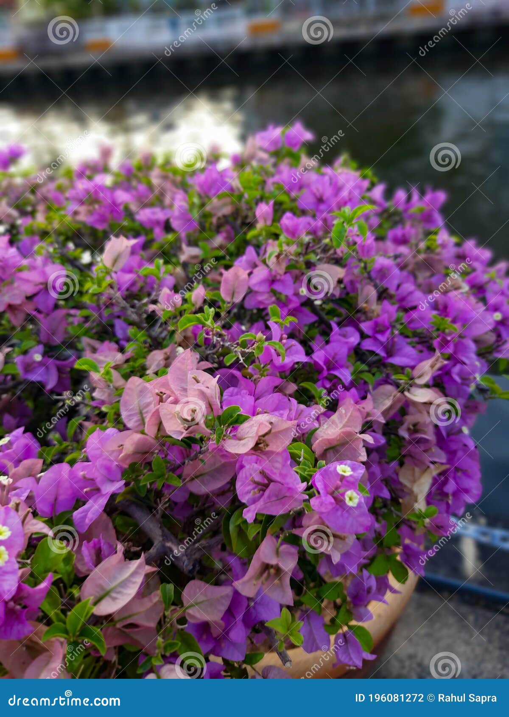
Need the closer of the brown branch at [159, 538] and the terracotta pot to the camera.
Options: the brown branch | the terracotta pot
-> the brown branch
